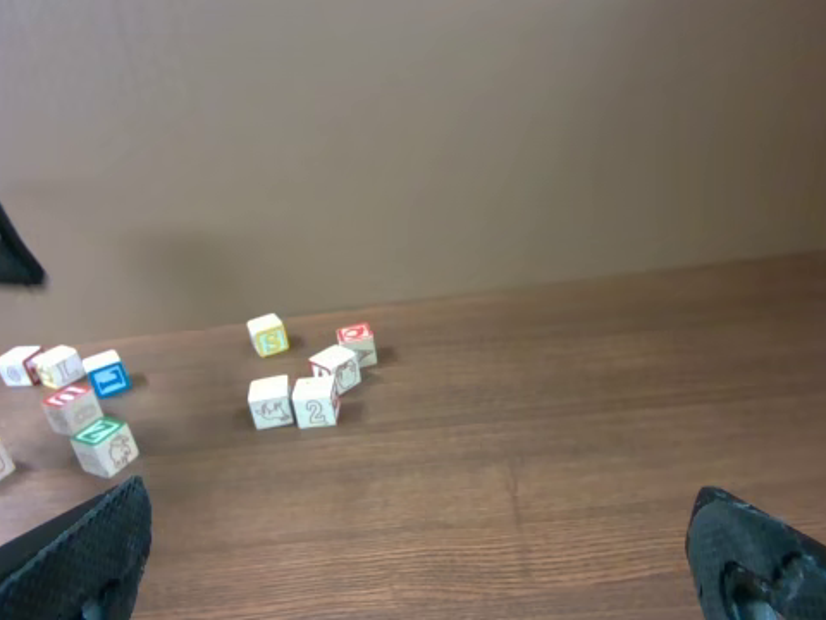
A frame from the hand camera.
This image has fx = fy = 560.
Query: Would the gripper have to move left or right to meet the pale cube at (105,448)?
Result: Left
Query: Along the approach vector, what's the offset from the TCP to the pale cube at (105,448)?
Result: 25.5 cm
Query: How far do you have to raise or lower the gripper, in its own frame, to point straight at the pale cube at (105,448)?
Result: 19.1 cm down
